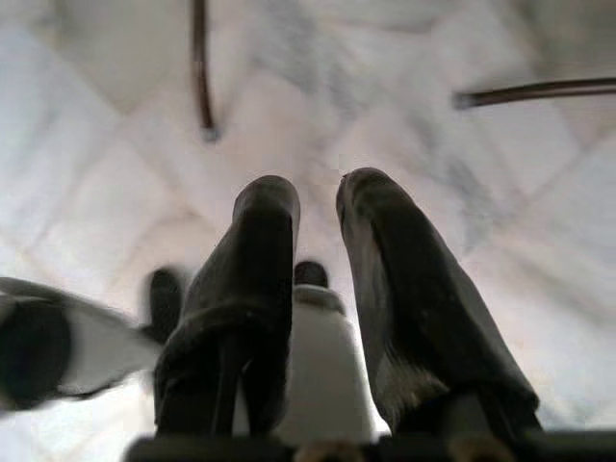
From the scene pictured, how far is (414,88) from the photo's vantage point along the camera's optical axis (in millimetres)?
618

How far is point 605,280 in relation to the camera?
1.990ft

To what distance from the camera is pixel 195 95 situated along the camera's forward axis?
63.2 cm

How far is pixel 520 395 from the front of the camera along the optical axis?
0.073 meters

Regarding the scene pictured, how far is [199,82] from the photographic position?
21.68 inches

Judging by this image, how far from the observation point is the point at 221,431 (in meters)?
0.066

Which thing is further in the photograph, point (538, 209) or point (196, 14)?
point (538, 209)

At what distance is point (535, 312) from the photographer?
2.010ft

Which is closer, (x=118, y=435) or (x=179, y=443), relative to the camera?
(x=179, y=443)

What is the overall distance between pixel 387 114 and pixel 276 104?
0.585 ft

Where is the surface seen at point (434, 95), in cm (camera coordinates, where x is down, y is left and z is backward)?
(-20.7, -20.4, -61.7)

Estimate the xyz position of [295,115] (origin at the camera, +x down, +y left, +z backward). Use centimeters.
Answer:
(-17.8, 1.8, -62.5)

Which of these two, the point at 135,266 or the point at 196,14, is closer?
the point at 196,14

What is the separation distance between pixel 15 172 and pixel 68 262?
0.574 feet

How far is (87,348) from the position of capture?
0.342 m

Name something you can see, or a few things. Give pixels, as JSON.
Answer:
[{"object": "pale floor tiles", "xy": [97, 124]}]

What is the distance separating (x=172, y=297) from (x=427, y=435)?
595mm

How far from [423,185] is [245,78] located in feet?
1.097
